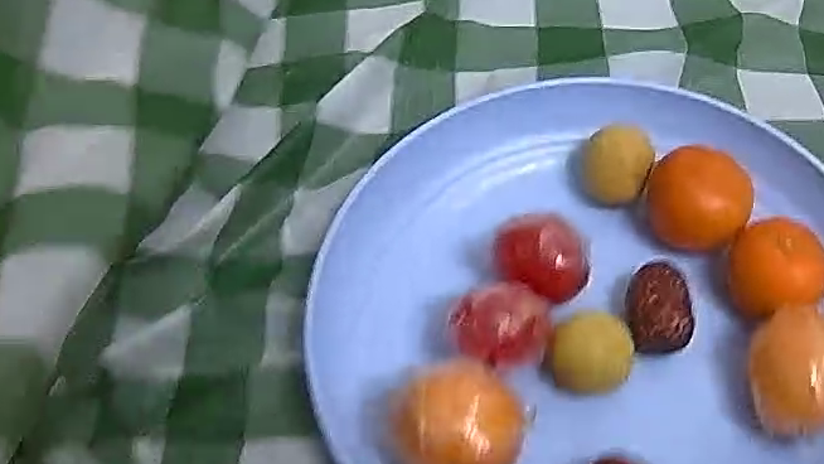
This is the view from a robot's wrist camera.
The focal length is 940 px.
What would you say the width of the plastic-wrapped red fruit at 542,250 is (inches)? 1.3 in
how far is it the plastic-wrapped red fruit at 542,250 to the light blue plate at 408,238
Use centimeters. 4.9 cm
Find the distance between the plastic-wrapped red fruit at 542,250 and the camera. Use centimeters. 29.9 cm
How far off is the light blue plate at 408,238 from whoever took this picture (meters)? 0.320 m
